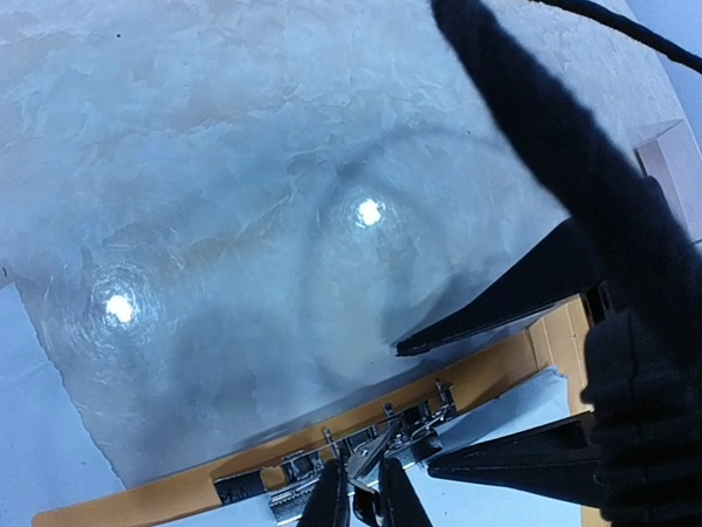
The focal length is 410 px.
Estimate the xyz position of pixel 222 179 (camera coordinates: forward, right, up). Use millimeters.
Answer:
(142, -46, 30)

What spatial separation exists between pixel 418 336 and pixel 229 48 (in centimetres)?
13.8

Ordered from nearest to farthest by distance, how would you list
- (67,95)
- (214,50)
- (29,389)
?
(29,389)
(67,95)
(214,50)

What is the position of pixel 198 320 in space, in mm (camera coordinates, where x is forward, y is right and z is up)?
(130, -51, -19)

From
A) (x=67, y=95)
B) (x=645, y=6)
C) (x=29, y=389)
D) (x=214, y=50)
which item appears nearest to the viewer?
(x=29, y=389)

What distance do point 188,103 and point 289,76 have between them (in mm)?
45

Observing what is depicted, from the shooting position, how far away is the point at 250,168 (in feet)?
0.484

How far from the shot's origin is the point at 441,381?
0.528 feet

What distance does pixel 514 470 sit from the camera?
0.374 ft

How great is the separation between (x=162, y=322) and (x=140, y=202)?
4.2cm

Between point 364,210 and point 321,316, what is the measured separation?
1.82 inches

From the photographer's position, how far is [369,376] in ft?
0.497

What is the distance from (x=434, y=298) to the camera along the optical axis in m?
0.170

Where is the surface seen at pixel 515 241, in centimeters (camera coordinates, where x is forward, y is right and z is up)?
(19.7, 8.3, 1.1)

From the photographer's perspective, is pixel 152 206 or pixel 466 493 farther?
pixel 466 493

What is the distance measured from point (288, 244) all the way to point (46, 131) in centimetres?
10.2

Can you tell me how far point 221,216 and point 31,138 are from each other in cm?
8.0

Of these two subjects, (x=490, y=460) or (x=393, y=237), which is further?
(x=393, y=237)

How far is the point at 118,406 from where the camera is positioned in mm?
113

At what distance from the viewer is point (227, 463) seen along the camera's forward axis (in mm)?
124

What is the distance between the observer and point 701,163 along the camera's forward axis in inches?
14.60

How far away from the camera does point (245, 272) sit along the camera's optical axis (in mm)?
140
